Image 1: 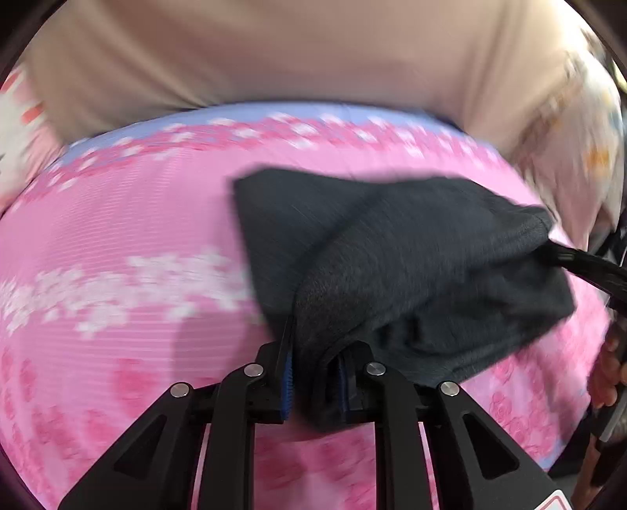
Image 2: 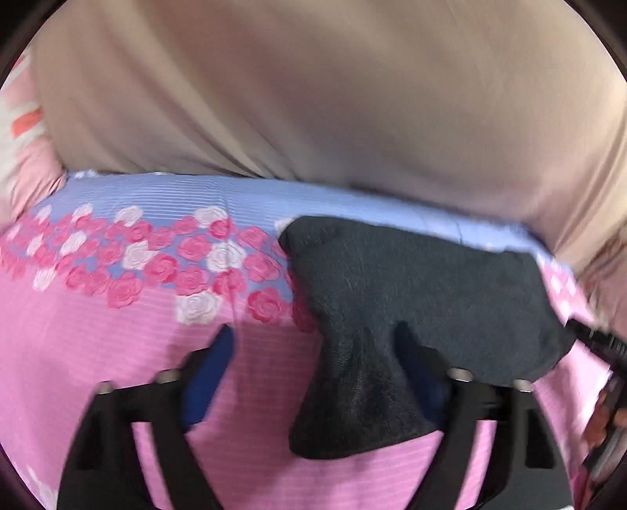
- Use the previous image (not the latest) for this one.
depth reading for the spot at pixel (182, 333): 13.9 centimetres
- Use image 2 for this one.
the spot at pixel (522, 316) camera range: 16.9 centimetres
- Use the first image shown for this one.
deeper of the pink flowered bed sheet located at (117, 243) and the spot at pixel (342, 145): the spot at pixel (342, 145)
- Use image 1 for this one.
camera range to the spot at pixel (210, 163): 26.1 centimetres
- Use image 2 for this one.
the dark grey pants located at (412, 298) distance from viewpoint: 17.0 centimetres
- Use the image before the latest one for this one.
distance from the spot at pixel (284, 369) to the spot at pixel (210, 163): 27.0 centimetres
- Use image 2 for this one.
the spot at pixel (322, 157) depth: 25.6 centimetres
